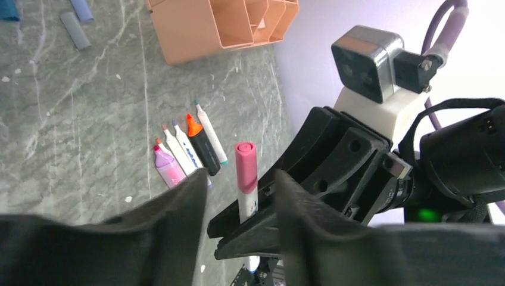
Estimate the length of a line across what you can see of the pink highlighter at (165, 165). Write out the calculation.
Physical span ~ 2.3 cm
Edge pixels: (158, 170), (174, 159)
Span in pixels = sqrt((174 - 158)**2 + (170 - 159)**2) = 19 px
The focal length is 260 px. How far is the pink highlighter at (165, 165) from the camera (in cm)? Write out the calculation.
Depth = focal length * physical span / span in pixels = 260 * 2.3 / 19 = 31.5 cm
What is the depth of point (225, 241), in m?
0.162
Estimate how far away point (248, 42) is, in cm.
34.6
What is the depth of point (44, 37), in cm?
21.6
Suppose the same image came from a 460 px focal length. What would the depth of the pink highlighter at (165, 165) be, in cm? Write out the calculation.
Depth = focal length * physical span / span in pixels = 460 * 2.3 / 19 = 55.7 cm
